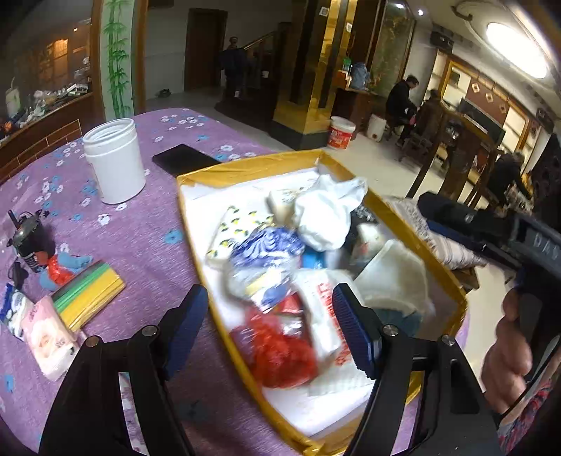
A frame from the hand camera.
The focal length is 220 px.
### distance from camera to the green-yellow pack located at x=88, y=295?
0.146 meters

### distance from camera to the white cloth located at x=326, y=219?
0.208 meters

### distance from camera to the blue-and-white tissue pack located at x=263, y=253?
0.176 meters

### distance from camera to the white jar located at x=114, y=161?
0.221 meters

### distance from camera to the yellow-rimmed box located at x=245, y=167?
0.294 meters

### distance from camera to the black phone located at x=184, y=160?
0.349 meters

